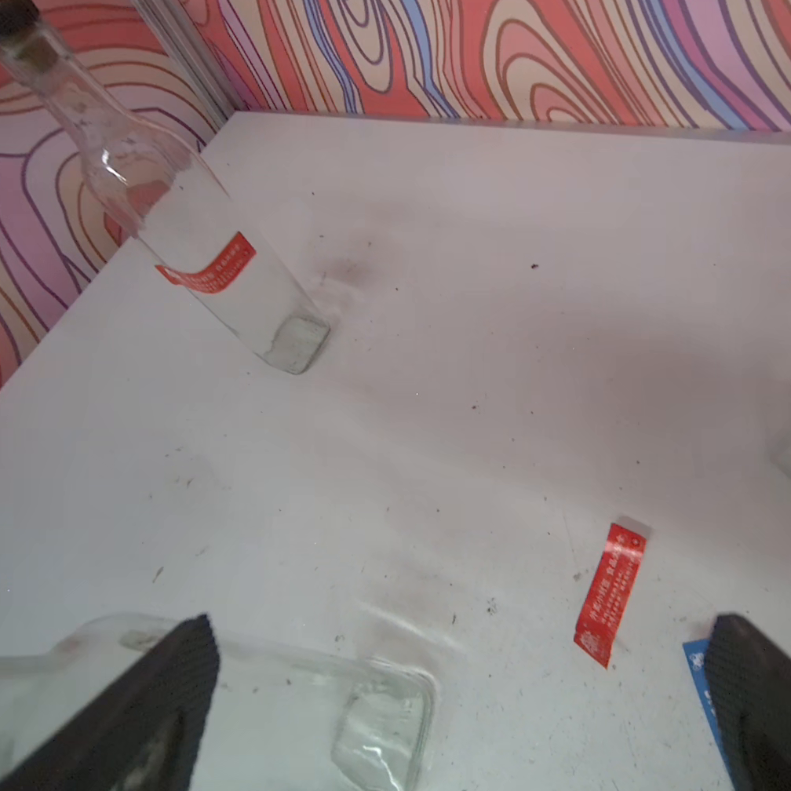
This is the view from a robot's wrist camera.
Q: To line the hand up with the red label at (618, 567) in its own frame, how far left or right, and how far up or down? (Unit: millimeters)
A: right 87 mm, down 154 mm
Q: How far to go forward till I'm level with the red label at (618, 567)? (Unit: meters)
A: 0.156 m
